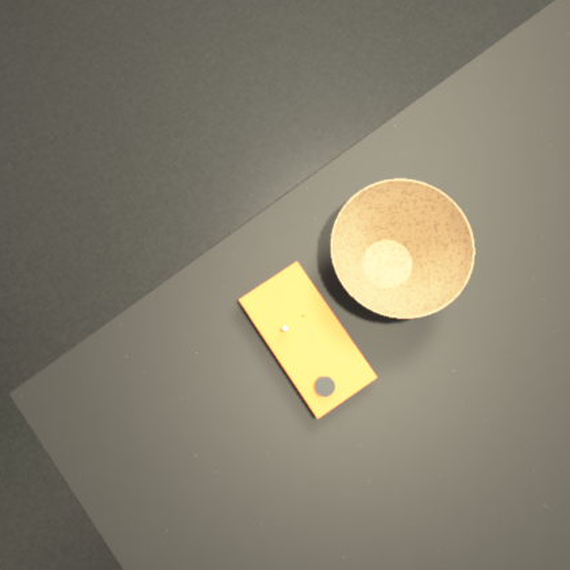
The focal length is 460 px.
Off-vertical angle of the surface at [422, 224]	32 deg
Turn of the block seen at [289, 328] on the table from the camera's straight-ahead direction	33 deg
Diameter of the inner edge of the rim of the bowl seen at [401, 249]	0.170 metres
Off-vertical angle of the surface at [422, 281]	34 deg
